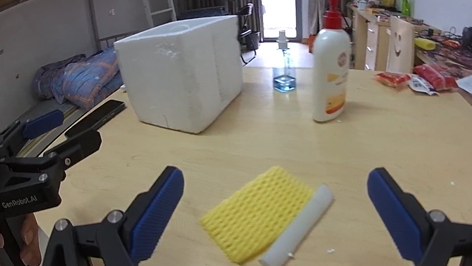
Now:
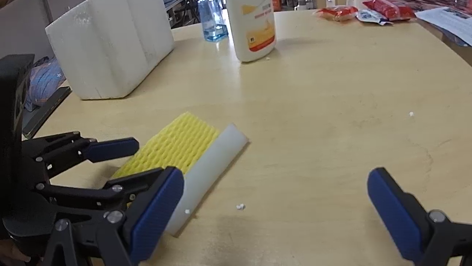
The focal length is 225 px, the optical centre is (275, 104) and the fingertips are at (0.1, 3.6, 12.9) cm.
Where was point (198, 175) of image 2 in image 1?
[298, 224]
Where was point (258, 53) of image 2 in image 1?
[331, 115]
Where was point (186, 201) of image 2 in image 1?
[286, 245]
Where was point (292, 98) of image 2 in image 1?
[365, 163]
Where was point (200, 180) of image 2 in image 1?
[299, 229]
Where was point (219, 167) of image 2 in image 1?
[314, 219]
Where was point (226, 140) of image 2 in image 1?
[320, 197]
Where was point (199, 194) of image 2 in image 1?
[297, 240]
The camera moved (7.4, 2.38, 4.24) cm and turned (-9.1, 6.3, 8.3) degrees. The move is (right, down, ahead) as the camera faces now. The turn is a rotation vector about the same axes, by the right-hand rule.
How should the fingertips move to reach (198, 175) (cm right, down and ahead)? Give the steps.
In image 1: (298, 224)
Lens distortion: too large to triangulate
Depth by eye ≈ 15.9 cm
Right of the camera ≈ -5.9 cm
Down from the camera ≈ 5.4 cm
From the fingertips = (right, down, depth) − fingertips = (-5.9, 5.4, 15.9) − (0.1, 3.6, 12.9) = (-6.0, 1.8, 3.0) cm
Between the fingers? no
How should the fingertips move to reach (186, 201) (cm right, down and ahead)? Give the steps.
In image 1: (286, 245)
Lens distortion: too large to triangulate
Depth by eye ≈ 14.4 cm
Right of the camera ≈ -6.5 cm
Down from the camera ≈ 7.0 cm
From the fingertips = (right, down, depth) − fingertips = (-6.5, 7.0, 14.4) − (0.1, 3.6, 12.9) = (-6.6, 3.4, 1.5) cm
Between the fingers? no
